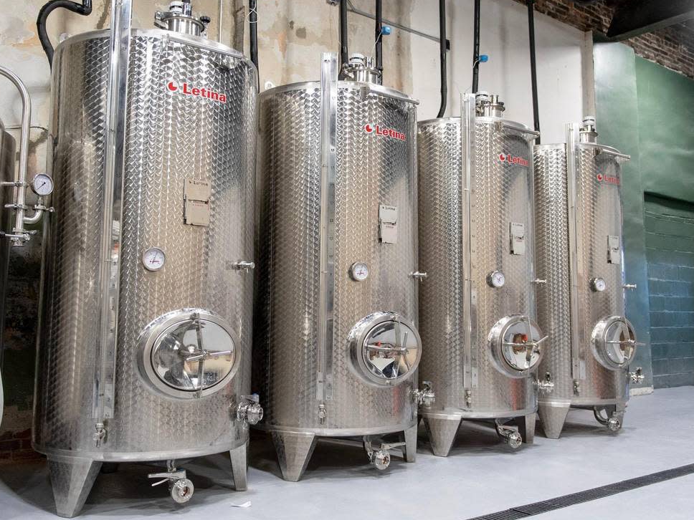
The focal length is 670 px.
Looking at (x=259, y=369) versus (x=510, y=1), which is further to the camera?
(x=510, y=1)

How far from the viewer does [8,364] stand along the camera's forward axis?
3804 millimetres

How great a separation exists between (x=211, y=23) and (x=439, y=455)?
3.30m

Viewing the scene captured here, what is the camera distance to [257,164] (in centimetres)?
406

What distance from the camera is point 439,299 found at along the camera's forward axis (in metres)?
4.40

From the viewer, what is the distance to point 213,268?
3.19 meters

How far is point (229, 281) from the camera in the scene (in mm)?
3253

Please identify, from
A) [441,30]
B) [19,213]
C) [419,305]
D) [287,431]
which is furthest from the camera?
[441,30]

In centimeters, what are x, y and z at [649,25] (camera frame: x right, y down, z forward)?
(330, -257, 733)

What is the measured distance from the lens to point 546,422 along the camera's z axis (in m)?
4.95

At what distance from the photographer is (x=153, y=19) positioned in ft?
14.6

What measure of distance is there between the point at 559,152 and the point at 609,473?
8.32 feet

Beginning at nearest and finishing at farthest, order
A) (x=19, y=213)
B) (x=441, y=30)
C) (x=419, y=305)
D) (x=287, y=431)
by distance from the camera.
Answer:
(x=19, y=213) < (x=287, y=431) < (x=419, y=305) < (x=441, y=30)

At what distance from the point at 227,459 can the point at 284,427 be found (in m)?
0.72

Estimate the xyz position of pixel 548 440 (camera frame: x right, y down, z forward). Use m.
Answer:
(1.44, 1.29, 4.83)

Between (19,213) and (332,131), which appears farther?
(332,131)

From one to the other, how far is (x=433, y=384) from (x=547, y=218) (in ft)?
5.68

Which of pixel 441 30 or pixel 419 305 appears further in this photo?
pixel 441 30

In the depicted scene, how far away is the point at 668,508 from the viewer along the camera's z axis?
311cm

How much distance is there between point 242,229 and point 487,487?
181cm

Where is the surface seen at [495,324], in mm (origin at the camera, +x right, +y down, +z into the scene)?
(965, 421, 4368)

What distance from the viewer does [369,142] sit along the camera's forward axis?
384 centimetres

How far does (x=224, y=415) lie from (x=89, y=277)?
896 millimetres
